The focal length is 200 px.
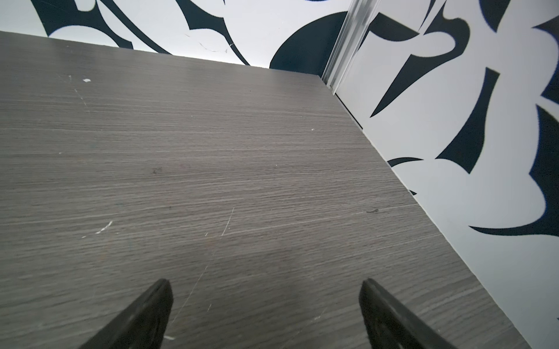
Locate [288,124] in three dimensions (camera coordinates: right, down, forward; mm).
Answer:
(32, -75, 300)

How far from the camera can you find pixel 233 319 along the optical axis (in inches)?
5.23

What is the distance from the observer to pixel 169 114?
0.250 metres

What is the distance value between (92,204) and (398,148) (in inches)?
16.73

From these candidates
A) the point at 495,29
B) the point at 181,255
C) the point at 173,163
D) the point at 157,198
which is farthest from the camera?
the point at 495,29

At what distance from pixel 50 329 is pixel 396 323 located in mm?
177

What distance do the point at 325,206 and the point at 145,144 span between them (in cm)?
20.5

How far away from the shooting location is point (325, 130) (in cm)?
31.2

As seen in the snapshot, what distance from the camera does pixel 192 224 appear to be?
0.167m

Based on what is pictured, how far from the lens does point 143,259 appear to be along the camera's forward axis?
0.469 ft

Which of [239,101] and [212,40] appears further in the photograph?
[212,40]

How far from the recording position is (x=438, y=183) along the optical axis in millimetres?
291

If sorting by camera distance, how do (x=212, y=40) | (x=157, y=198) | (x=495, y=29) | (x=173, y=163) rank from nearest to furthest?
(x=157, y=198), (x=173, y=163), (x=495, y=29), (x=212, y=40)

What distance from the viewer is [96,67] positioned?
10.97 inches

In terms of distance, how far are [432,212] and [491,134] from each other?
119mm

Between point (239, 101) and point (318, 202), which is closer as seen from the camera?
point (318, 202)

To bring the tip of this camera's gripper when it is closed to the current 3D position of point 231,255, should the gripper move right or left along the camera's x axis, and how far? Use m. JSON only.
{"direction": "left", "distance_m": 0.027}

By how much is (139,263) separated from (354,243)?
0.184 meters

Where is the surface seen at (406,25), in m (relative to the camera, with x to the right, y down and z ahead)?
(0.231, -0.235, 0.325)

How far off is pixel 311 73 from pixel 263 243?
0.432 metres

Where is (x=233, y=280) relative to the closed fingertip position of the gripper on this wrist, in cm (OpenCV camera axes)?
(-2.4, 2.3, 5.4)

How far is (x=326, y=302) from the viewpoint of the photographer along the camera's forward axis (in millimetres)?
153

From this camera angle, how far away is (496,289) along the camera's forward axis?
0.235 metres

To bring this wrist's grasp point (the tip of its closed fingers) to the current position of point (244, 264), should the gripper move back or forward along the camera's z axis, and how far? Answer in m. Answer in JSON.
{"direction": "forward", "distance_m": 0.063}

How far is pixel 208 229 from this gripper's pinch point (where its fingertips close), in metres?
0.089

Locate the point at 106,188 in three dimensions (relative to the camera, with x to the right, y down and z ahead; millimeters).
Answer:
(-140, 9, 171)

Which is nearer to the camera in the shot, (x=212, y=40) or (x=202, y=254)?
(x=202, y=254)
